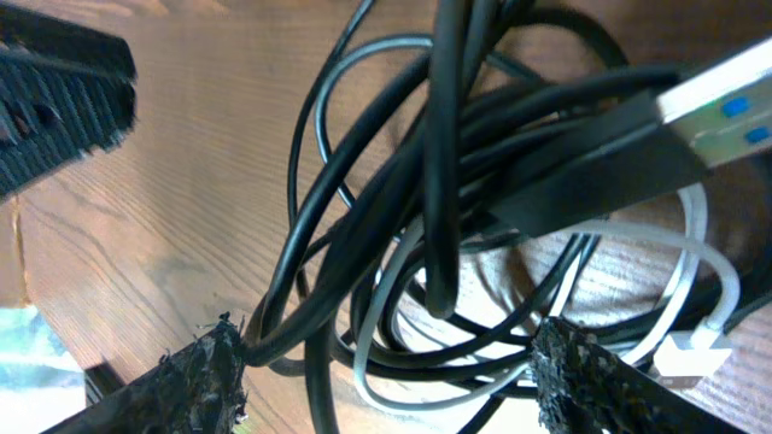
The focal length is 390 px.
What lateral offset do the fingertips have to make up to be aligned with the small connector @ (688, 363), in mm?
right 88 mm

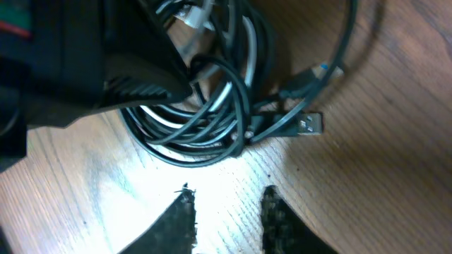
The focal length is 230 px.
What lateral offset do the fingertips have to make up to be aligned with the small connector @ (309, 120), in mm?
right 51 mm

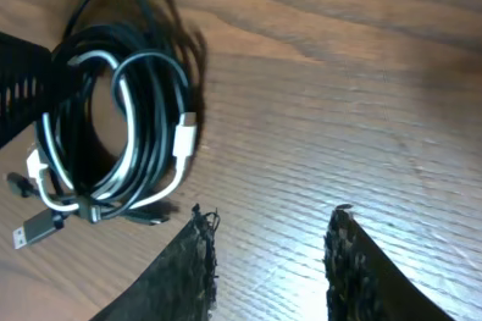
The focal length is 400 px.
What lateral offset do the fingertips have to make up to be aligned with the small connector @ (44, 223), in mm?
left 149 mm

